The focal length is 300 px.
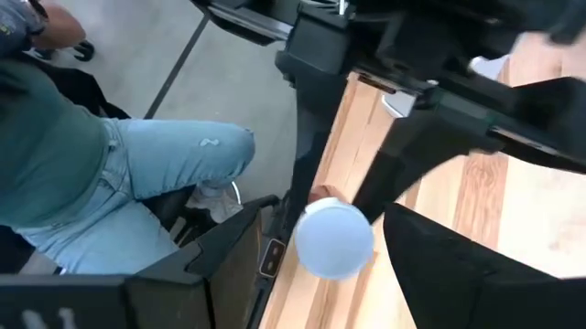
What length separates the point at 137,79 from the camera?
213.7cm

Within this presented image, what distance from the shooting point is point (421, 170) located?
0.407 ft

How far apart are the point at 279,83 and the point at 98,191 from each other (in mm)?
1215

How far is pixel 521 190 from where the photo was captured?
33.4 centimetres

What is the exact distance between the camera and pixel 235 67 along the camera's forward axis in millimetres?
1865

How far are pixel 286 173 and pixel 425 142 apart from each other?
130.4cm

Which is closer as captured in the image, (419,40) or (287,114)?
(419,40)

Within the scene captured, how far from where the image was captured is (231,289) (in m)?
0.07

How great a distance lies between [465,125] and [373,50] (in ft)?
0.15

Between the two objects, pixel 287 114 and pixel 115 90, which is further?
pixel 115 90

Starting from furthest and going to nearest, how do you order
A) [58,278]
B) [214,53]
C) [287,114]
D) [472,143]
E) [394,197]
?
[214,53] > [287,114] > [394,197] > [472,143] > [58,278]

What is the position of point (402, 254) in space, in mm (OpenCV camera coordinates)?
(32, 27, 91)

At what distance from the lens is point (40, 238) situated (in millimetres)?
586

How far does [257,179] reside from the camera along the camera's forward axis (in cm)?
144.9

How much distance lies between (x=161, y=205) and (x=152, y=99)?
1.43 m

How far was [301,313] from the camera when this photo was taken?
0.35 m

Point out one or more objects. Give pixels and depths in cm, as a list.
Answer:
- white cap (333, 239): 11.7 cm

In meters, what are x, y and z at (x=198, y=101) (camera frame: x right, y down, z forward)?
(-0.617, -0.404, 1.846)
